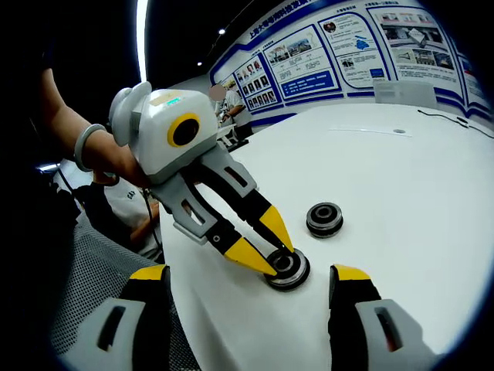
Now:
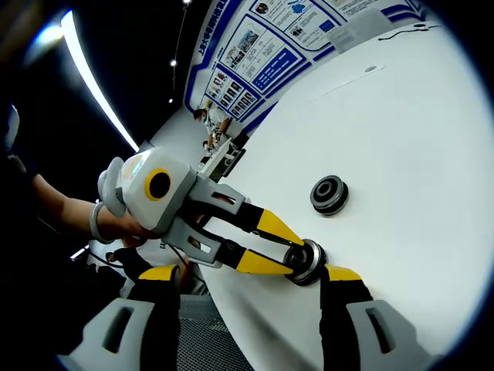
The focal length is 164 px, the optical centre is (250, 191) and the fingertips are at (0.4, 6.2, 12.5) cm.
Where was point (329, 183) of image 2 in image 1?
[330, 210]
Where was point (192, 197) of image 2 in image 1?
[203, 161]
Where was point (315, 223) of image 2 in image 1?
[302, 239]
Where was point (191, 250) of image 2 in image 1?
[182, 214]
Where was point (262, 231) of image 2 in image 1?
[261, 224]
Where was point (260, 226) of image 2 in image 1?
[263, 219]
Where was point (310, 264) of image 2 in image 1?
[294, 272]
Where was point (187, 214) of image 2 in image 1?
[190, 176]
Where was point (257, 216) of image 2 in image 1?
[263, 208]
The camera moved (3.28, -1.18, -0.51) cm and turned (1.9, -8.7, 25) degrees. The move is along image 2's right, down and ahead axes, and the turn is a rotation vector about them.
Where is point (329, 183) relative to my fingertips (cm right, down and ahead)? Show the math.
Match in image 1: (330, 210)
Lens distortion: small
Corrected for the turn = (330, 210) rotated by (-1.9, 8.7, -25) degrees = (365, 173)
Disparity in x = 365 - 329 = 36 px
Pixels from centre = 365 - 250 = 115 px
Depth = (focal length * move right - pixels from centre * move ahead) / disparity = (164 * 3.28 - 115 * (-0.51)) / 36 = (537.92 - (-58.65)) / 36 = 596.57 / 36 = 16.6 cm
Right of the camera: about 8.8 cm
Down from the camera: about -0.9 cm
Offset = (right, down, depth) - fingertips = (8.8, -0.9, 16.6) - (0.4, 6.2, 12.5) = (8.4, -7.1, 4.1) cm
Is that point where the fingertips would close? no
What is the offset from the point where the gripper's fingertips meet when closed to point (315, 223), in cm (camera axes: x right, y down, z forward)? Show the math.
Match in image 1: (302, 239)
Lens distortion: small
Corrected for the turn = (302, 239) rotated by (-1.9, 8.7, -25) degrees = (349, 214)
Disparity in x = 349 - 315 = 34 px
Pixels from centre = 349 - 250 = 99 px
Depth = (focal length * move right - pixels from centre * move ahead) / disparity = (164 * 3.28 - 99 * (-0.51)) / 34 = (537.92 - (-50.49)) / 34 = 588.41 / 34 = 17.3 cm
Right of the camera: about 7.4 cm
Down from the camera: about 3.7 cm
Offset = (right, down, depth) - fingertips = (7.4, 3.7, 17.3) - (0.4, 6.2, 12.5) = (7.0, -2.5, 4.8) cm
Is that point where the fingertips would close? no
